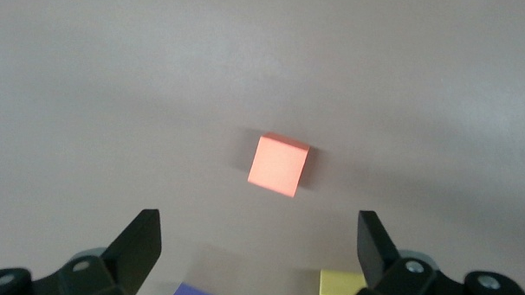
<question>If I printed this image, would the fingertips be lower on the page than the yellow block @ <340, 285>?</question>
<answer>No.</answer>
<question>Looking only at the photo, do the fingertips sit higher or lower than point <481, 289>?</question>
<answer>The fingertips are higher in the photo.</answer>
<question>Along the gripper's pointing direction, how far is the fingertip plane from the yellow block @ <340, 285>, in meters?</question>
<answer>Estimated 0.264 m.</answer>
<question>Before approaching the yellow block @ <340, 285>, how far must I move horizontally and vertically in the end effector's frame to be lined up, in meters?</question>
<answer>Move 0.090 m right and 0.206 m down.</answer>
